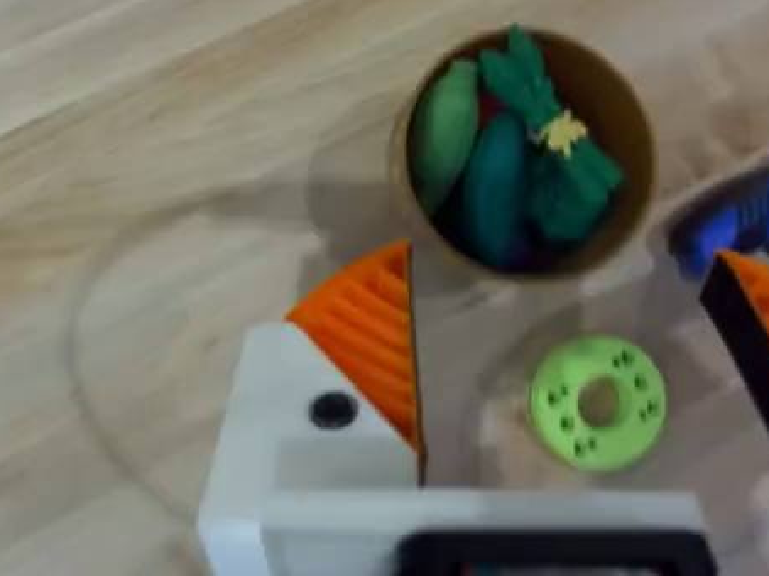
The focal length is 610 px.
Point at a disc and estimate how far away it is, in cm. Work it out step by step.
Position in the image: (597, 401)
Opposite edges: (598, 336), (598, 472)
Apparent span = 472 - 336 = 136 px
Real span ~ 9.0 cm
Depth = focal length * real span / apparent span = 610 * 9.0 / 136 = 40.4 cm
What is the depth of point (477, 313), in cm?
42.3
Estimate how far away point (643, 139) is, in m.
0.365
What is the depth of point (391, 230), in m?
0.422
